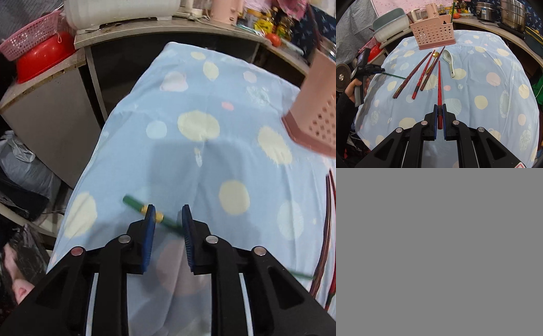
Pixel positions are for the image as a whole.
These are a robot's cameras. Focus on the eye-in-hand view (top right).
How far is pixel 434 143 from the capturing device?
0.13 metres

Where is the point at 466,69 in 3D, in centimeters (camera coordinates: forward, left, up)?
(23.6, -8.3, 4.6)

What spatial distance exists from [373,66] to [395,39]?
54.8 cm

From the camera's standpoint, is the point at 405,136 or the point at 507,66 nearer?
the point at 405,136

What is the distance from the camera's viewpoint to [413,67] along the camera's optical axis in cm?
29.8

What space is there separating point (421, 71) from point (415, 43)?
0.29 metres

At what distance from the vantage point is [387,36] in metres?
0.60

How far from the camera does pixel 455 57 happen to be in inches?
11.04

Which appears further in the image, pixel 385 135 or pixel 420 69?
pixel 420 69

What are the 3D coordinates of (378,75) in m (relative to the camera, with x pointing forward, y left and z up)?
(0.334, 0.318, 0.046)

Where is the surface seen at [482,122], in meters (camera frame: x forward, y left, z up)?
(0.136, -0.087, -0.078)

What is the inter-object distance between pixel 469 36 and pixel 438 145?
476 millimetres

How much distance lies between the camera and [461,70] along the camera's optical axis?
0.24 meters

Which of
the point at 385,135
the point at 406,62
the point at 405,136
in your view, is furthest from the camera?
the point at 406,62

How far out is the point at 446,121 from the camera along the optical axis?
7.7cm

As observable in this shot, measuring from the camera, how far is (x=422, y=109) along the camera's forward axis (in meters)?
0.18

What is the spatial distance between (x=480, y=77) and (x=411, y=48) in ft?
1.30

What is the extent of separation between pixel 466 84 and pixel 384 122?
255 mm

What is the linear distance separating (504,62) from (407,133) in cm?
32.1

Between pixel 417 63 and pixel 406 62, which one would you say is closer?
pixel 417 63

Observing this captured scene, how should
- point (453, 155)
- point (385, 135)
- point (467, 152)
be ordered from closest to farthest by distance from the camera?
point (467, 152) < point (453, 155) < point (385, 135)

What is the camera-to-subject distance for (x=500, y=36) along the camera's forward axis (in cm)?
37.5

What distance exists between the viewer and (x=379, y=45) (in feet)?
2.21
